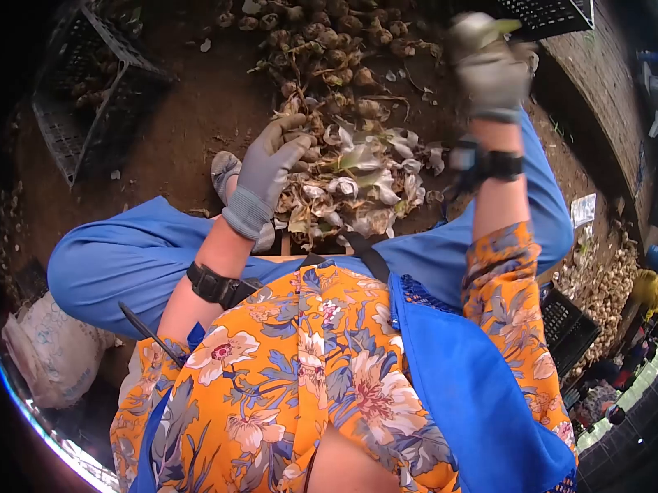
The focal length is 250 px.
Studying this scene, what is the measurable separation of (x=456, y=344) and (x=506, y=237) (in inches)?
6.25

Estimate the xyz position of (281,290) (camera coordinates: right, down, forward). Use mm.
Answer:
(-52, 47, 267)

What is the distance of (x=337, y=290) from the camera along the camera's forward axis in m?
0.216

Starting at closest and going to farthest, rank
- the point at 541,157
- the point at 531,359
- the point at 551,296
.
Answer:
the point at 531,359
the point at 541,157
the point at 551,296

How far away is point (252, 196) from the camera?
270 mm

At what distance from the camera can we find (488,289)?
0.787 feet

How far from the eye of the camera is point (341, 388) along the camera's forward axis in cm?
16.1

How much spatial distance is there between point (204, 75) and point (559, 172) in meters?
1.177

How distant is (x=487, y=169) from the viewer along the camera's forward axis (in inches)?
9.83

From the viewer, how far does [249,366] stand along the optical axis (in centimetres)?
16.4

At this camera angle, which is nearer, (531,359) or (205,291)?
(531,359)

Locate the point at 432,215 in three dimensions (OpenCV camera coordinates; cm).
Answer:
(28.1, -8.3, 64.4)

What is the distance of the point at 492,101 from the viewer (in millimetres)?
226

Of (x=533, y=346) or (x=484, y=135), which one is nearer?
(x=533, y=346)

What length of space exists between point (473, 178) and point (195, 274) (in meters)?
0.353

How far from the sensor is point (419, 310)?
197mm

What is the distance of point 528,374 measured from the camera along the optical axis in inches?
5.68

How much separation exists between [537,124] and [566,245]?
52.9 centimetres

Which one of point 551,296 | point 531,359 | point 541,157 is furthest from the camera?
point 551,296

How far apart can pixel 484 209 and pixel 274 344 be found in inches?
10.84

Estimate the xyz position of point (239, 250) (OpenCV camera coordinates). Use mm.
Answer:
(-107, 5, 288)

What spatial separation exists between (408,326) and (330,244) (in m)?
0.452
